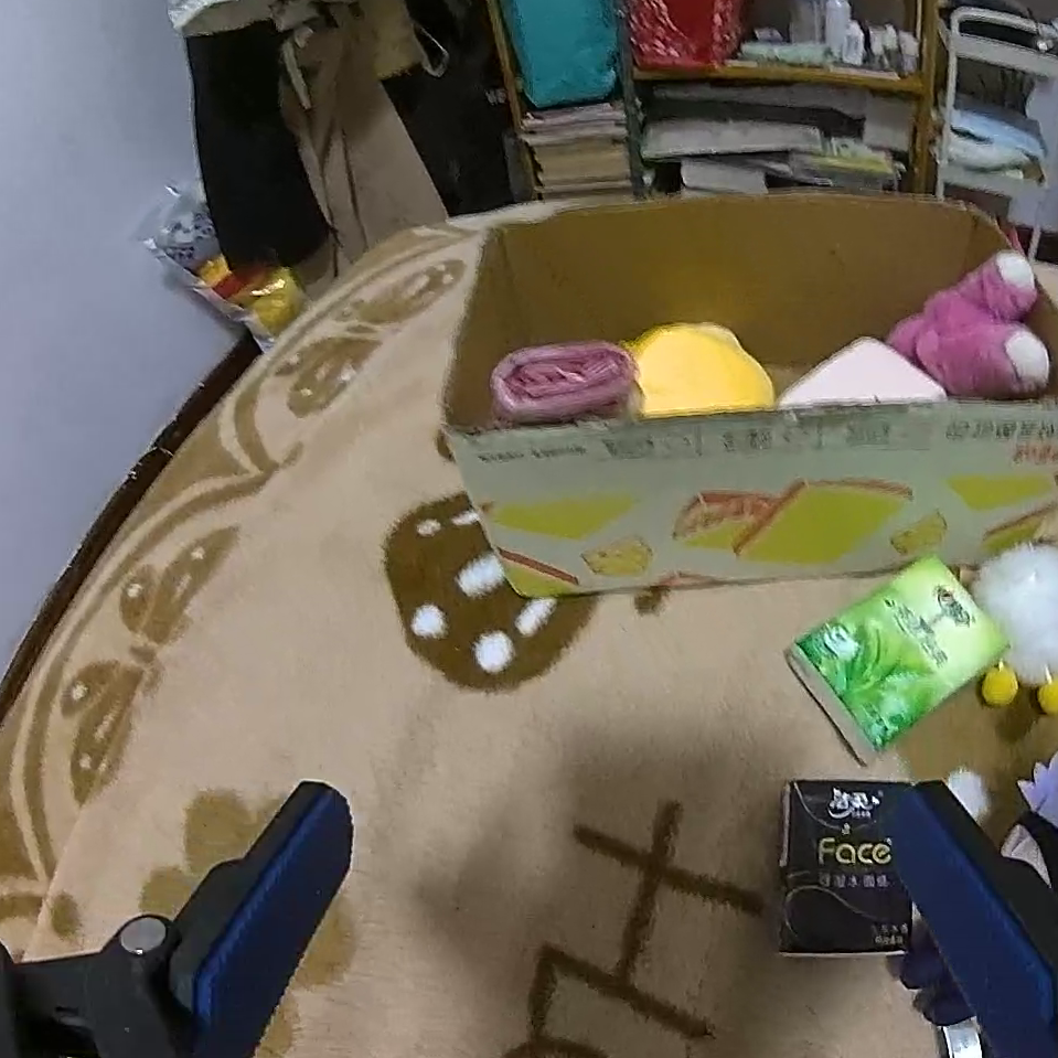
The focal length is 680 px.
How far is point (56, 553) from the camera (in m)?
0.879
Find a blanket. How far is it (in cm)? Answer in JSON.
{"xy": [369, 715], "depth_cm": 28.2}
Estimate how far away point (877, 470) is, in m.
0.231
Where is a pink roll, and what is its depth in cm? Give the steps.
Position in the image: (560, 381)
Edge pixels: (490, 389), (635, 375)
Apparent size = √((635 - 490)² + (389 - 375)²) = 146 px
True size ≈ 4.4 cm
Depth = focal length × true size / apparent size = 680 × 4.4 / 146 = 20.5 cm
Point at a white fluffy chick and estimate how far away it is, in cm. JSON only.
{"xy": [1040, 617], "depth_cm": 23.5}
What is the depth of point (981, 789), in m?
0.240
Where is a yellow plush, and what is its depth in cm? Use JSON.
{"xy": [703, 374], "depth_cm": 30.4}
